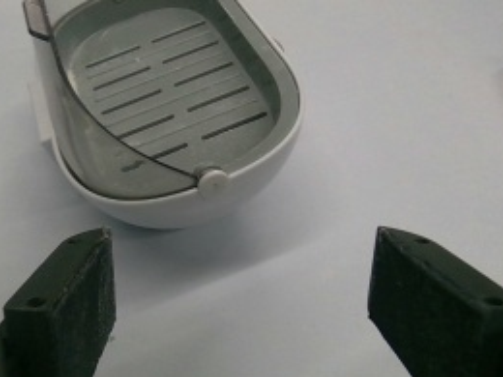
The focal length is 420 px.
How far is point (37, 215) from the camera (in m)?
0.17
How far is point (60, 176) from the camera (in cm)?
18.0
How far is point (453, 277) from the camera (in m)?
0.07
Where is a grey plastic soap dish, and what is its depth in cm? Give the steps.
Position in the image: (169, 109)
Opposite edges: (37, 114), (300, 114)
Size in the image = 300 - 37 = 263 px
Real size ≈ 9.5 cm
Distance = focal length × real size / size in the image = 420 × 9.5 / 263 = 15.2 cm
